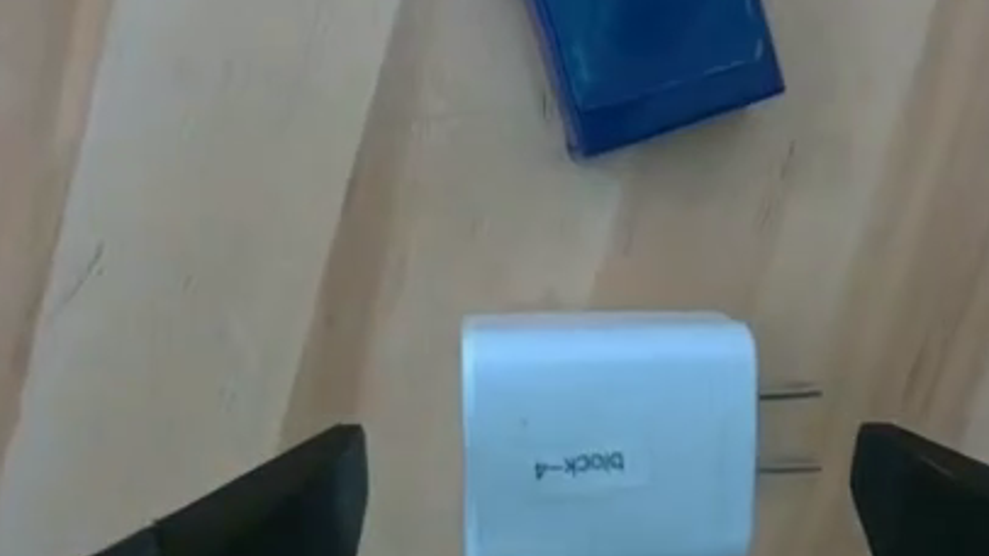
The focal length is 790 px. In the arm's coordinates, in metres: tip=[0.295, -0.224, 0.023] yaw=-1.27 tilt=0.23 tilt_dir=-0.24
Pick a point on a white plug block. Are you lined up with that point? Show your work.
White plug block: pixel (607, 437)
Where the gripper would land: (609, 444)
Gap right in the picture: about 0.000 m
Gap up in the picture: about 0.001 m
Picture right, in the arm's axes = (cos(yaw), sin(yaw)) = (cos(-1.27), sin(-1.27)) = (0.296, -0.955)
Picture up, in the arm's axes = (-sin(yaw), cos(yaw)) = (0.955, 0.296)
Move = gap right * picture right + gap up * picture up = 0.000 * (0.296, -0.955) + 0.001 * (0.955, 0.296) = (0.001, 0.000) m
Target = tip + move = (0.295, -0.224) + (0.001, 0.000) = (0.296, -0.224) m
Length of the move = sqrt(0.001^2 + 0.000^2) = 0.001 m
Lined up (within 0.02 m)? 0.001 < 0.02, so yes
